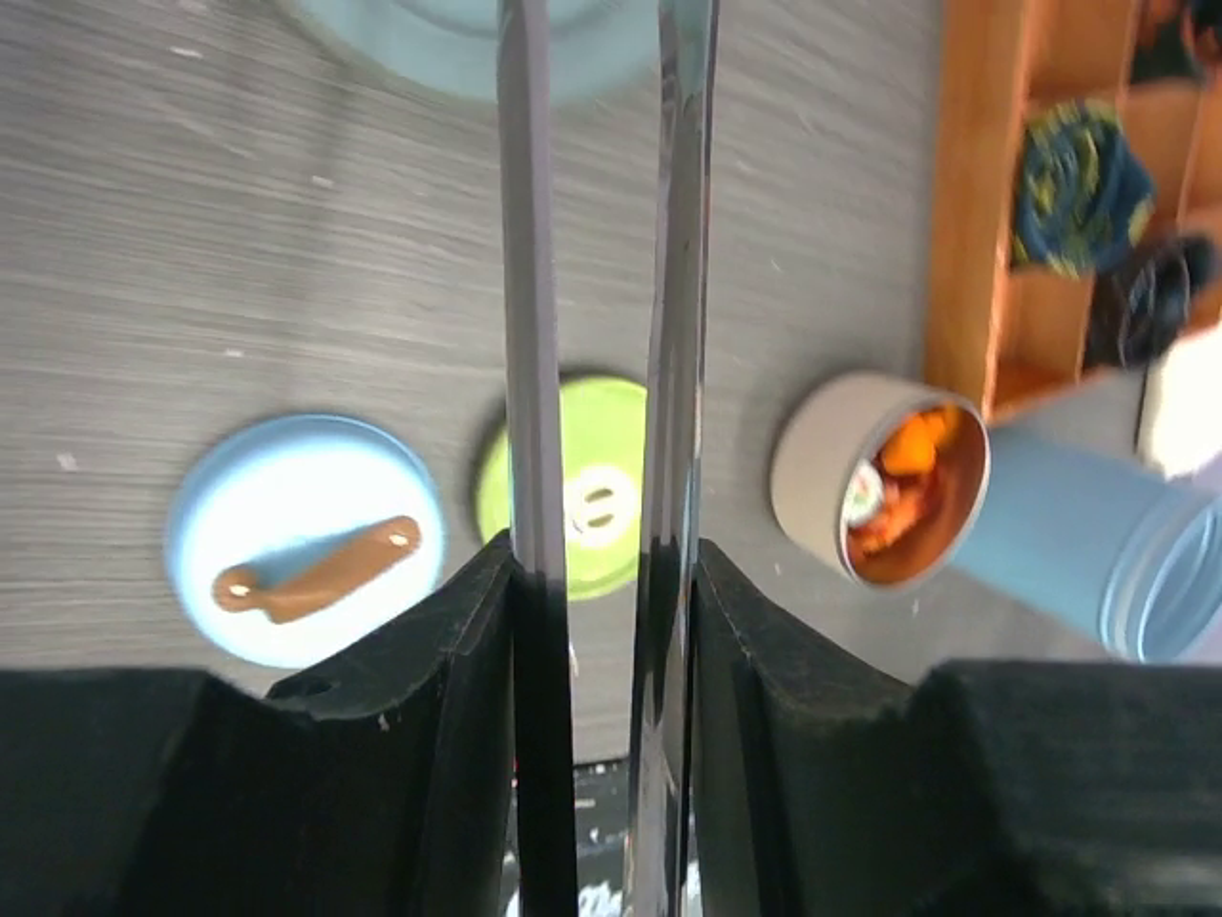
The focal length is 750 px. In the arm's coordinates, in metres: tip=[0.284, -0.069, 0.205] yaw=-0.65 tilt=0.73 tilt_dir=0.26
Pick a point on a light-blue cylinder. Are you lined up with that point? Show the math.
Light-blue cylinder: at (1083, 535)
Spot straight below the gripper: (377, 365)
Gap right in the image ≈ 0.351 m
Gap up in the image ≈ -0.105 m
Image right, in the arm's axes = (cos(yaw), sin(yaw)) = (cos(-0.65), sin(-0.65)) = (0.796, -0.605)
Image up, in the arm's axes = (-sin(yaw), cos(yaw)) = (0.605, 0.796)
Move = gap right × image right + gap up × image up = 0.351 × (0.796, -0.605) + (-0.105) × (0.605, 0.796) = (0.216, -0.296) m
Goal = tip + move = (0.284, -0.069) + (0.216, -0.296) = (0.500, -0.365) m
Distance to move = √(0.216² + (-0.296)²) = 0.366 m
Lined up (within 0.02 m)? 0.366 ≥ 0.02, so no
